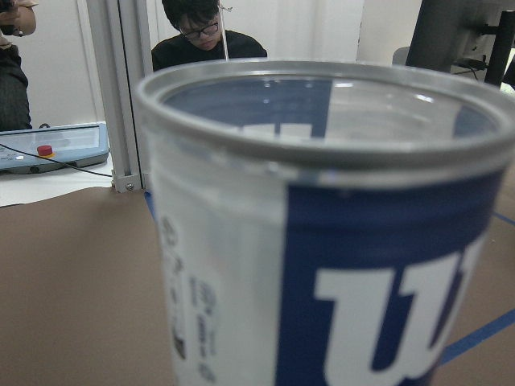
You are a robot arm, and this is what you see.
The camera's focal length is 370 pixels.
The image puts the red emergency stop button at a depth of 79.2 cm.
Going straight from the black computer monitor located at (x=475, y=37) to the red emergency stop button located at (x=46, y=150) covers 105.7 cm.
